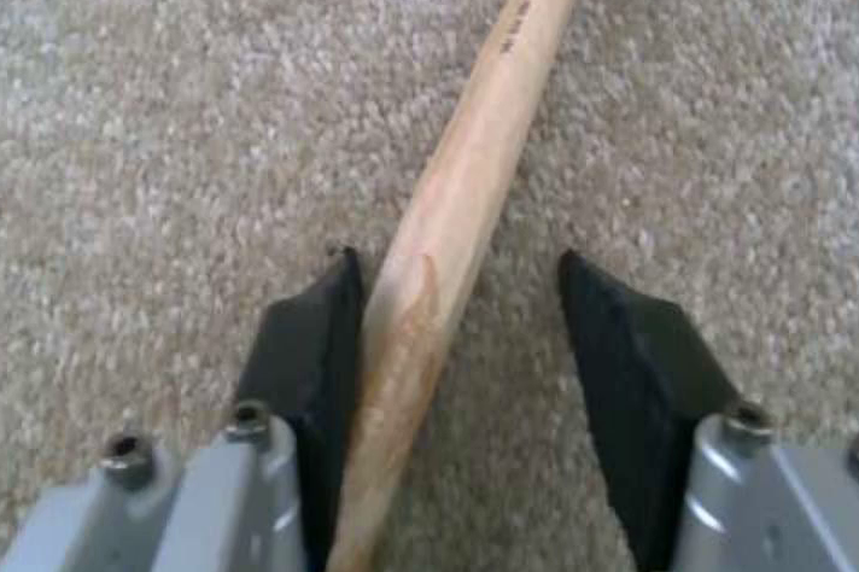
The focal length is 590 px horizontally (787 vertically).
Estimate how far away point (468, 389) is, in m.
0.145
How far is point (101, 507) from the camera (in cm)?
7.3
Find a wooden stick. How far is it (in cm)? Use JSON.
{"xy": [509, 75], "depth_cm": 14.4}
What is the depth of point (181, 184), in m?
0.156
